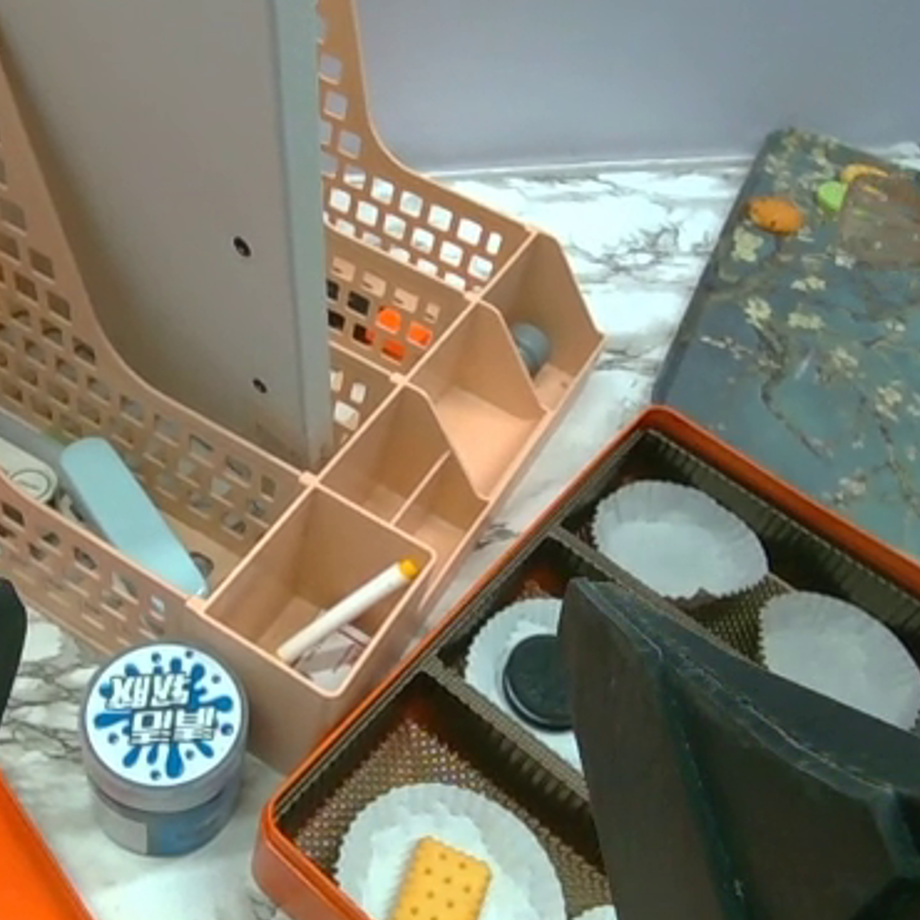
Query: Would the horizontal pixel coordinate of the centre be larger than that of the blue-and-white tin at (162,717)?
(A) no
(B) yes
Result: (B)
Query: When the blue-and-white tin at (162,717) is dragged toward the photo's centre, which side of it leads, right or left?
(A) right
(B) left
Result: (A)
